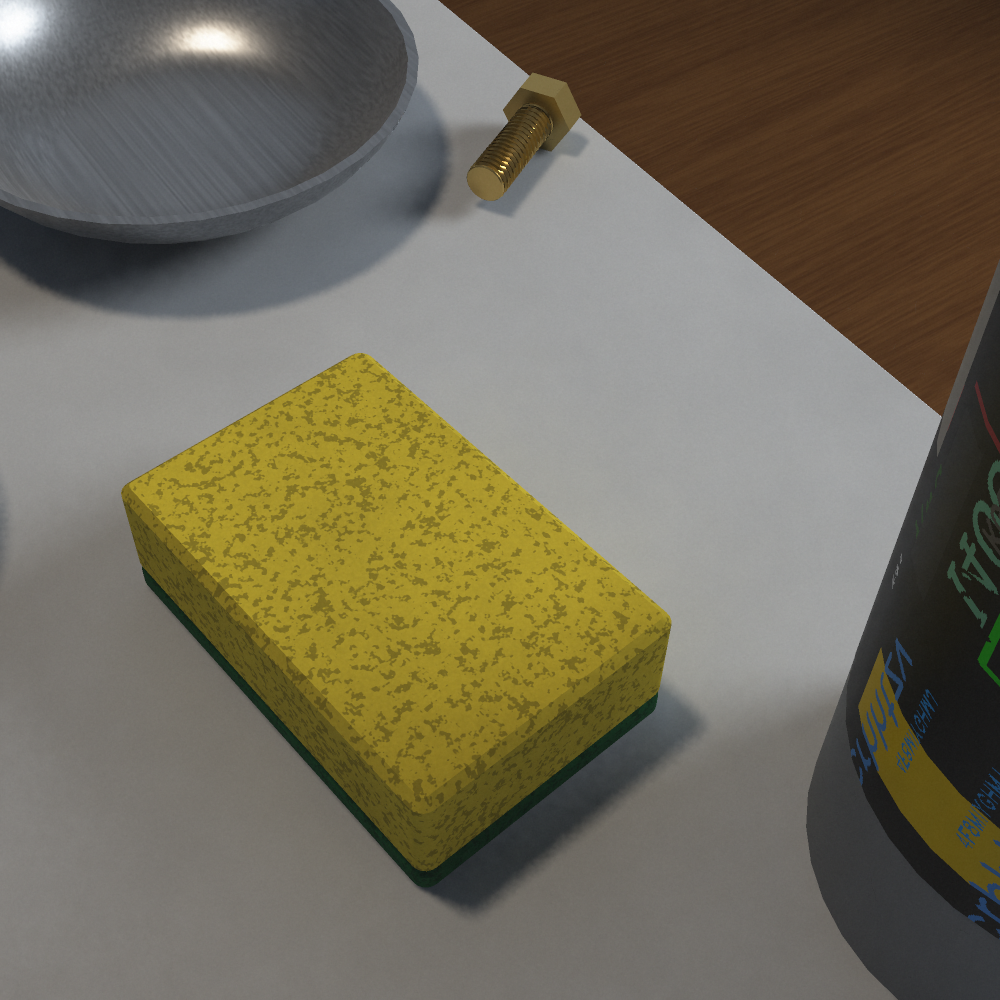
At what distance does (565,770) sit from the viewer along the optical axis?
29.2 centimetres

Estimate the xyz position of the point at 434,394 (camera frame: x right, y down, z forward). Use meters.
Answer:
(-0.016, -0.027, 0.366)

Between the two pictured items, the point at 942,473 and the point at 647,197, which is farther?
the point at 647,197

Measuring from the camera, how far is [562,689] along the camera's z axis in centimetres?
27.2

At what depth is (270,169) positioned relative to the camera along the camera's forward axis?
0.417 metres

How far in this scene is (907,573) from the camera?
0.735 feet

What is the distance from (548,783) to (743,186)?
1336mm

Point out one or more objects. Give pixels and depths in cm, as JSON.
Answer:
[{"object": "bowl", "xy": [192, 110], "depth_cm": 43.4}]

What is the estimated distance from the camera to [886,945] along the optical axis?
262 mm

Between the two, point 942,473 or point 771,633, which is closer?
point 942,473

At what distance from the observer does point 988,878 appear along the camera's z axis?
0.227 meters

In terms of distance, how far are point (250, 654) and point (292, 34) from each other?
0.772 feet

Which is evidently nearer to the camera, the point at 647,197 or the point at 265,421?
the point at 265,421

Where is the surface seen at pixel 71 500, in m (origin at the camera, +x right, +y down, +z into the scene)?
(-0.101, 0.000, 0.342)

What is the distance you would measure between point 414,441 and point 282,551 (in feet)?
0.129

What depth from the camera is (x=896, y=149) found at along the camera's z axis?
1590 millimetres

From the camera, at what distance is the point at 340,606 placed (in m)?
0.284
